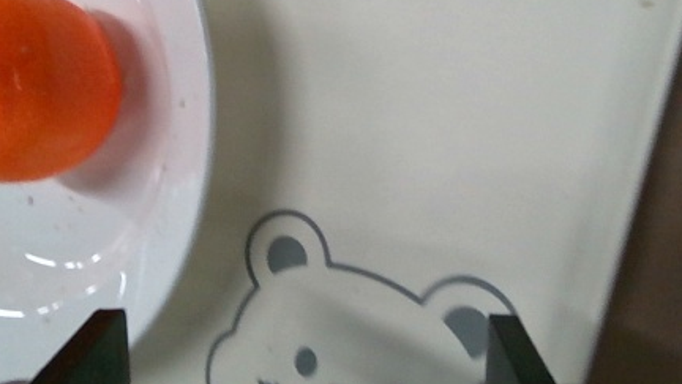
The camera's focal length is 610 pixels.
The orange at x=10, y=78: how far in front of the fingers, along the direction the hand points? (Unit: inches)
2.0
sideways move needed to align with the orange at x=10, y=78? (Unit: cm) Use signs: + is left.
10.5
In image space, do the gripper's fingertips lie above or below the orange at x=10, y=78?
below
